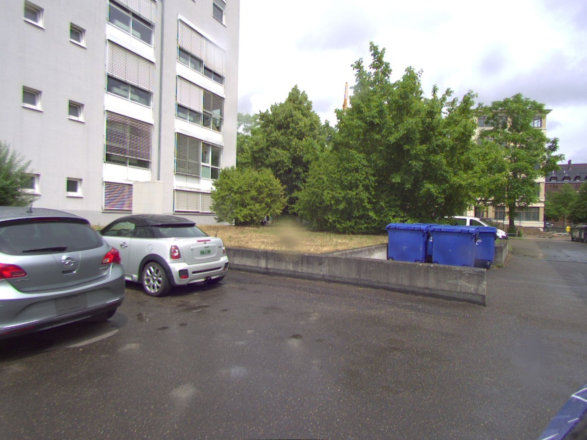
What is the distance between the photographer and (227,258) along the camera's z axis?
7464 mm

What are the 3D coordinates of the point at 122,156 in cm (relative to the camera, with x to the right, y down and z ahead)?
(-817, -291, 1734)

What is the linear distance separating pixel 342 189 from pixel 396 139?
2960 mm

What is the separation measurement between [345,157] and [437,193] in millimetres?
4163

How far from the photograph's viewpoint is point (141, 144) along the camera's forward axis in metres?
18.0

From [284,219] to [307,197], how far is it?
1837 cm

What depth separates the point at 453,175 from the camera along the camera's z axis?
16783 millimetres

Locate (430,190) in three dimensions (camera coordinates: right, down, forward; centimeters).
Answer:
(555, -116, 1478)

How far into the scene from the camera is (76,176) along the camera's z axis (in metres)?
15.1

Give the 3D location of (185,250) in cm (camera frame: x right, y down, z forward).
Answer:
(-194, 54, 652)

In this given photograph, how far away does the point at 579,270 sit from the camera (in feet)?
39.3

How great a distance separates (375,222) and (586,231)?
24706 millimetres

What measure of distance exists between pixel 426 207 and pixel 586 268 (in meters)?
6.00

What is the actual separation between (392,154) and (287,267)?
12363 millimetres

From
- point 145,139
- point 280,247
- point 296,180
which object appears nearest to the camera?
point 280,247

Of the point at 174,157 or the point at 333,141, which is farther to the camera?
the point at 174,157

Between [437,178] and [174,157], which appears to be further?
[174,157]

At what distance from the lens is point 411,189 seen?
16665mm

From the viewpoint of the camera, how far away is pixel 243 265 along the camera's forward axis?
8.58m

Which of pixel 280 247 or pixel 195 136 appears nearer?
pixel 280 247

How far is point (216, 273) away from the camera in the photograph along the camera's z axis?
7.08 meters

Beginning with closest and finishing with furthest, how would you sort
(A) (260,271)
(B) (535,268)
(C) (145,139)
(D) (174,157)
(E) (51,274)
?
1. (E) (51,274)
2. (A) (260,271)
3. (B) (535,268)
4. (C) (145,139)
5. (D) (174,157)

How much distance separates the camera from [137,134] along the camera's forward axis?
63.4 ft
